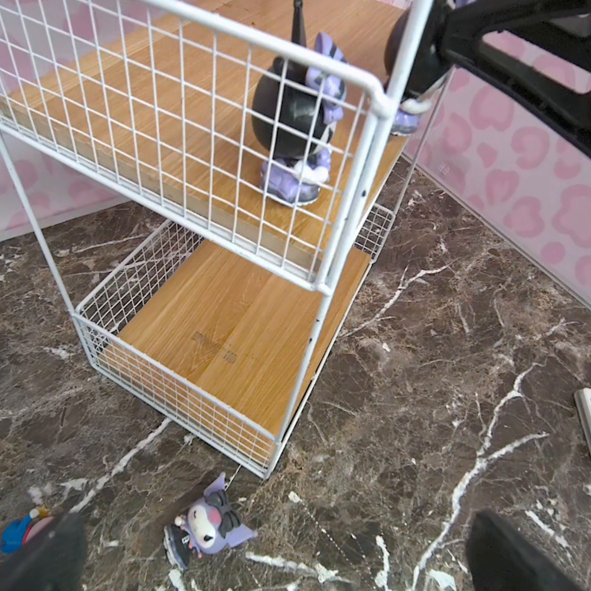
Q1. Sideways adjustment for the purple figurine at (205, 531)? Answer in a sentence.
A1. Measured sideways from the fingers, the position of the purple figurine at (205, 531) is 0.051 meters to the left.

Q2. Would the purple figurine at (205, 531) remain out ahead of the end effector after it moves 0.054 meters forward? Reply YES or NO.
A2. YES

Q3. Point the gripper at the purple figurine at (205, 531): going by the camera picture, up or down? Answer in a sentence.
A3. In my own camera frame, to point at the purple figurine at (205, 531) I have to go down.

